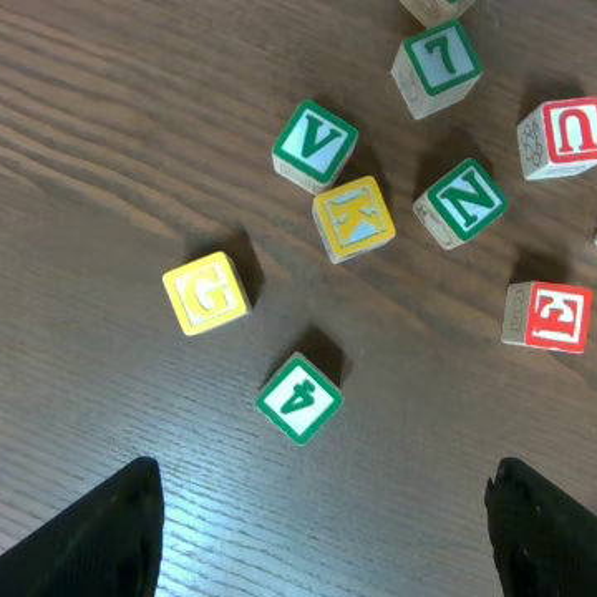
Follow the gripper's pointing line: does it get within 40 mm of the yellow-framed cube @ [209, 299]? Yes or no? no
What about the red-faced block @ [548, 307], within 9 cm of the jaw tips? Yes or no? no
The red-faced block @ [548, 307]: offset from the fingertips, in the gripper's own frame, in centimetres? Move 10.4 cm right, 4.0 cm down and 15.0 cm forward.
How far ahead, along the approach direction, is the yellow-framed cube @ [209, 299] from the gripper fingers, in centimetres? Close to 14.5 cm.
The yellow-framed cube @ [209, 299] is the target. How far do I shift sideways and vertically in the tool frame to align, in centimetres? Shift 5.0 cm left and 3.4 cm down.
